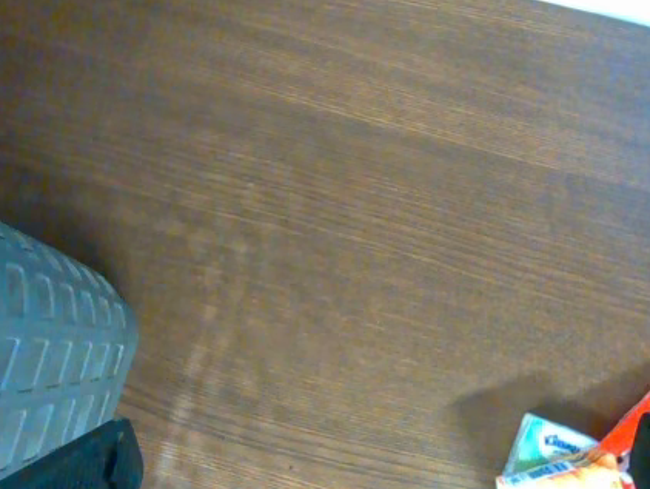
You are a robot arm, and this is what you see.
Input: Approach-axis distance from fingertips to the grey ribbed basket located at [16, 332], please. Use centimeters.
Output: Around 11.6 centimeters to go.
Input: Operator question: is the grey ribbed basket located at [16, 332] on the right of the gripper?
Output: no
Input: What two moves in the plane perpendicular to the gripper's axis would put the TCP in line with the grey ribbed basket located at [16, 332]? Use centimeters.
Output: Move 16.8 centimeters left and 5.2 centimeters down.
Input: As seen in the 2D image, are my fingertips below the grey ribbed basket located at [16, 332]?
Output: Yes.
